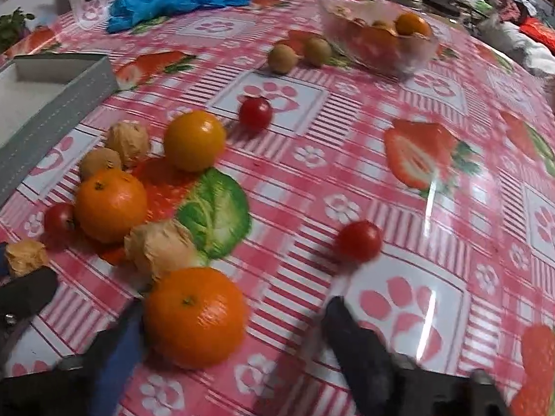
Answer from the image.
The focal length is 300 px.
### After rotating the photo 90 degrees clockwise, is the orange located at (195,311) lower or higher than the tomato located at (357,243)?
Higher.

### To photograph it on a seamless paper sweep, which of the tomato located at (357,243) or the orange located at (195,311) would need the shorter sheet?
The tomato.

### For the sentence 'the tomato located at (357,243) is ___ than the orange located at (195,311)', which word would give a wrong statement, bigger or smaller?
Bigger.

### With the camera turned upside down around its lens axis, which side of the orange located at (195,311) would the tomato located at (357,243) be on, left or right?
Left.

